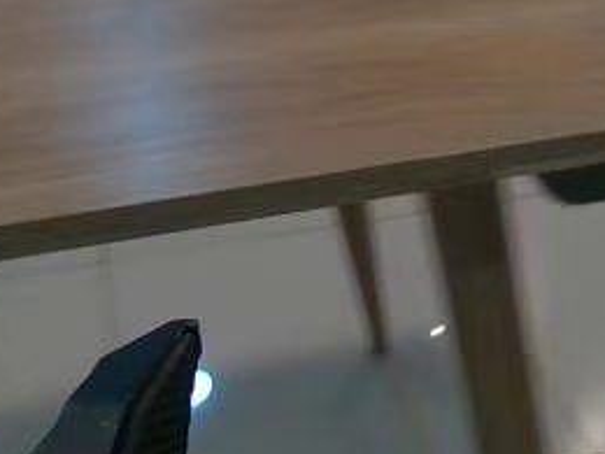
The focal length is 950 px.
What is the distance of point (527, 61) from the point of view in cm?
38.3

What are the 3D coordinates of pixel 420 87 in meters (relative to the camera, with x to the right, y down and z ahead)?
(0.046, -0.054, 0.368)

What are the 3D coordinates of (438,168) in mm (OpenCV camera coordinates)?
(47, -20, 326)

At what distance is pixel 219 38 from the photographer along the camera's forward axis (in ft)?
1.372

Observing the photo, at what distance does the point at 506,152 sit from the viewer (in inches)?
12.94

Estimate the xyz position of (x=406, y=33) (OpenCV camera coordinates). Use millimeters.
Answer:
(45, -83, 409)

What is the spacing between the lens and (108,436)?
0.082 m

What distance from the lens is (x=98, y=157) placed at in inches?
13.31

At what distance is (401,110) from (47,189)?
0.130 m

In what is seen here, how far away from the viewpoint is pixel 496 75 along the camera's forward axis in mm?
375

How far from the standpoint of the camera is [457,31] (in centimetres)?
40.9

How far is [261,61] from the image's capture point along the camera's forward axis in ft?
1.297

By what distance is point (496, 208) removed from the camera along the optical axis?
1.534 ft
